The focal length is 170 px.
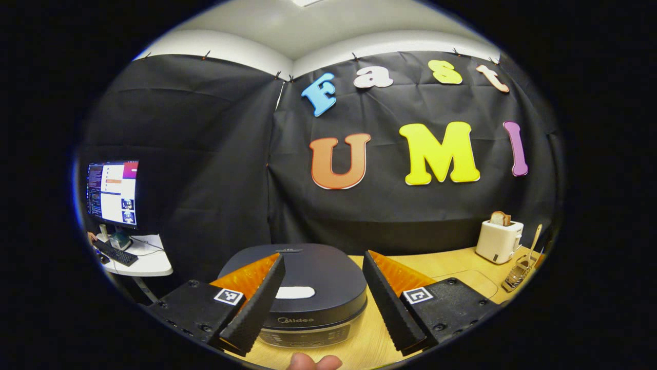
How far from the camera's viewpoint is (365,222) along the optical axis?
0.66 meters

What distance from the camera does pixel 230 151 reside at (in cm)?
77.2

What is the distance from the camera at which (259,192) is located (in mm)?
871

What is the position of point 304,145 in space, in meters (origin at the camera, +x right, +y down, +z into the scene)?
(-0.125, -0.263, 0.871)

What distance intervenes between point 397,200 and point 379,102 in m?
0.54

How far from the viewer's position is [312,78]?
35.00 inches

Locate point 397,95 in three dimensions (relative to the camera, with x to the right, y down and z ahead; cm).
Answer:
(34.1, -50.1, 62.1)

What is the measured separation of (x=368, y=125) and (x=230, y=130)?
0.76 m

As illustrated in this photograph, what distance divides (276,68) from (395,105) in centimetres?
153.1

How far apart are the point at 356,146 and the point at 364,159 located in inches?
3.23

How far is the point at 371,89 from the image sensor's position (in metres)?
0.70

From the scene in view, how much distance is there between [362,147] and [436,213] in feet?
1.51

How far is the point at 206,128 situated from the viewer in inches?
25.39

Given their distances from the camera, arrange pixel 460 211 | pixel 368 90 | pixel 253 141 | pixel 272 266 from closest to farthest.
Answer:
1. pixel 272 266
2. pixel 460 211
3. pixel 368 90
4. pixel 253 141

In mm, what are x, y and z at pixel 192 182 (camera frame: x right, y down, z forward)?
(-699, -24, 634)

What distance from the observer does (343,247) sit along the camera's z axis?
711 millimetres

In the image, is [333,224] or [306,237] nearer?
[333,224]

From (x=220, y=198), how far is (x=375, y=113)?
3.051ft

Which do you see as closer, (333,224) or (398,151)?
(398,151)

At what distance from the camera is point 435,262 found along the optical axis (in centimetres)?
44.4

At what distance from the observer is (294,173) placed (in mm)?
844

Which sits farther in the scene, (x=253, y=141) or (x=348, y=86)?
(x=253, y=141)

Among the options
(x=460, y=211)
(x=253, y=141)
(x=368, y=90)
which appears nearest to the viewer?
(x=460, y=211)
